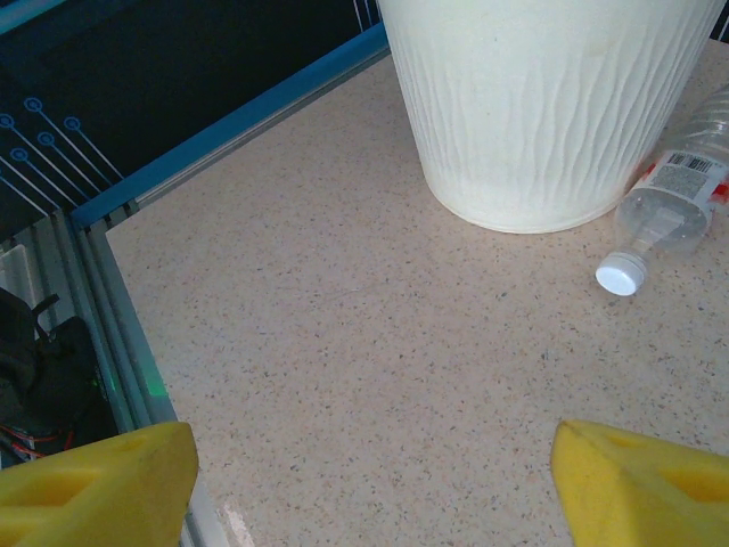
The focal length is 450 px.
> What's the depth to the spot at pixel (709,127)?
14.3 in or so.
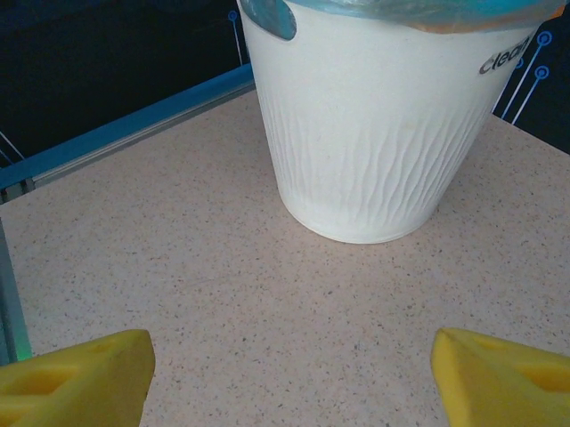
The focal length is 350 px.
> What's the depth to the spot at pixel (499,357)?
2.8 in or so.
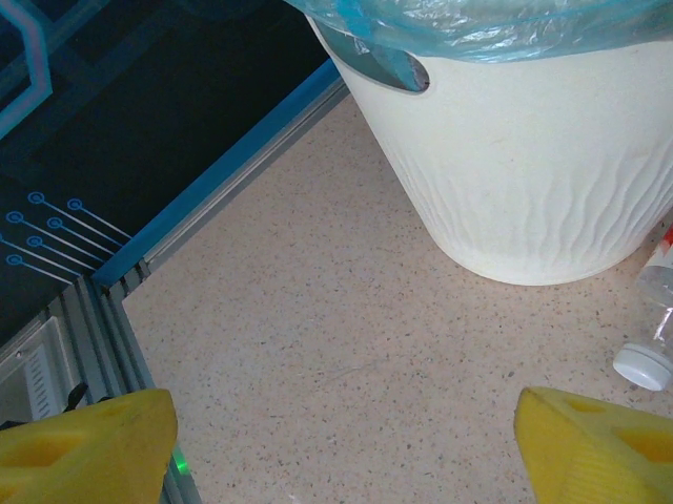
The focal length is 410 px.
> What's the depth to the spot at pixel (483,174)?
8.3 in or so.
